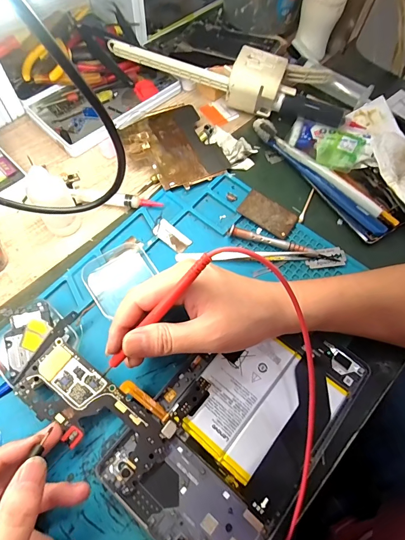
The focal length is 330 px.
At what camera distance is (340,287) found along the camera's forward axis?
10.42 inches

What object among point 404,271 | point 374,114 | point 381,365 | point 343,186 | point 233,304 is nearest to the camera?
point 233,304

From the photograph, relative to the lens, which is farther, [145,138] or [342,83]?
[342,83]

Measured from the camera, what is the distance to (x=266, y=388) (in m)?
0.284

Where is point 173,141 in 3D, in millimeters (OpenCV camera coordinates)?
(-34, -153, 396)

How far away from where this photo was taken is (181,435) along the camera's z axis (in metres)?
0.267

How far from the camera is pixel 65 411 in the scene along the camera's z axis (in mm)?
261

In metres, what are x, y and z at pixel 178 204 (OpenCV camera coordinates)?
(-0.026, -0.072, 0.366)

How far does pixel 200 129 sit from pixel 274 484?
373mm

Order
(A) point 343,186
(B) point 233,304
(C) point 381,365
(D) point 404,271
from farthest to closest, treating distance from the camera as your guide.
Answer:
(A) point 343,186
(C) point 381,365
(D) point 404,271
(B) point 233,304

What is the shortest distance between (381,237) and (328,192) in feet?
0.247

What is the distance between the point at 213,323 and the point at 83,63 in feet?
1.283

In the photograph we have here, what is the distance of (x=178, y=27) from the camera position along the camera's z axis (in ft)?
1.628

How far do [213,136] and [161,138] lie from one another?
2.53 inches

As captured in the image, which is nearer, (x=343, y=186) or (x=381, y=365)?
(x=381, y=365)

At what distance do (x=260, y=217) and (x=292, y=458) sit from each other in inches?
8.98

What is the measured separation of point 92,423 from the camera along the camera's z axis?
0.272 m

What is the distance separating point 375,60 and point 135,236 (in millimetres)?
457

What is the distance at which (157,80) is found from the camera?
0.456 m

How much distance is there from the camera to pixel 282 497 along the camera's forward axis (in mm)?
251

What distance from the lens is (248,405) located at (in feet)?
0.911

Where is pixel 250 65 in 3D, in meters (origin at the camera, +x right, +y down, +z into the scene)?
(0.057, -0.243, 0.398)

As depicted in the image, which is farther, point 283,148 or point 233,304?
point 283,148
